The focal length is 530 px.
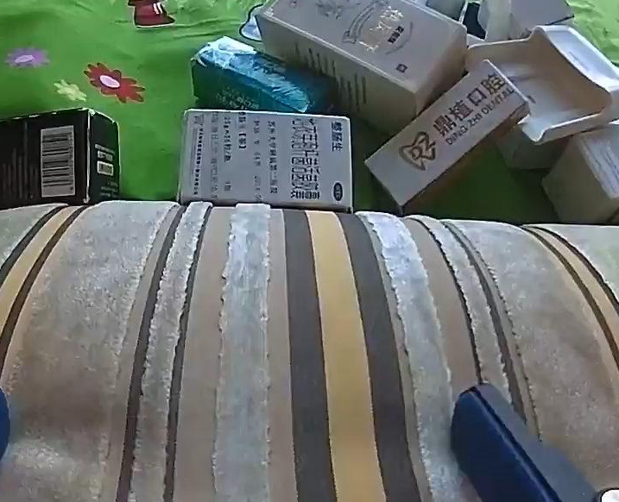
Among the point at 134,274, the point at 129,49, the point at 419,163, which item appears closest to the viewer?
the point at 134,274

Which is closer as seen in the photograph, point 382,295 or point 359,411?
point 359,411

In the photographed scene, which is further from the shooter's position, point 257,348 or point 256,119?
point 256,119

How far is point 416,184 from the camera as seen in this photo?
233 millimetres

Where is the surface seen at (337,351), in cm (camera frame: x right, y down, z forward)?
(0.7, 2.3, 12.0)

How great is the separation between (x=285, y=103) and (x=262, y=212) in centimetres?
9.4

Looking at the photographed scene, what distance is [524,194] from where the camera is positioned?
0.26 m

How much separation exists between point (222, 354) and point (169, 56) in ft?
0.77

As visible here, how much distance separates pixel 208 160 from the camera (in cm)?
20.3

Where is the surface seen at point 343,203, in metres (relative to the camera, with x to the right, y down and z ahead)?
(0.013, -0.018, 0.204)

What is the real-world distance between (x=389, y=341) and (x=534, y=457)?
48mm

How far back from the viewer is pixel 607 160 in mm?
229

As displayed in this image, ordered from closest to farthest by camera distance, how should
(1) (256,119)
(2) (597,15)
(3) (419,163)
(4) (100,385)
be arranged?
(4) (100,385) → (1) (256,119) → (3) (419,163) → (2) (597,15)

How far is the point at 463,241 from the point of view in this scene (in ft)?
0.54

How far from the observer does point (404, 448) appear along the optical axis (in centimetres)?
10.5

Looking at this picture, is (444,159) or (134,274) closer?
(134,274)

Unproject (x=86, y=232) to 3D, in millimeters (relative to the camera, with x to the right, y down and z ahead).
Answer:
(-67, -5, 151)

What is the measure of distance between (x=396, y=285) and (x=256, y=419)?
0.05 m

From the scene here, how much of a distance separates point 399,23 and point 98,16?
0.627ft

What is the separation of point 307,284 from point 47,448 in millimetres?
75

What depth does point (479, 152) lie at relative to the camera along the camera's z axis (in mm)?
233

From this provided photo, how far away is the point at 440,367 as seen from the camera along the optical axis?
4.74 inches

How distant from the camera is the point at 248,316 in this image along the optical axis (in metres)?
0.13
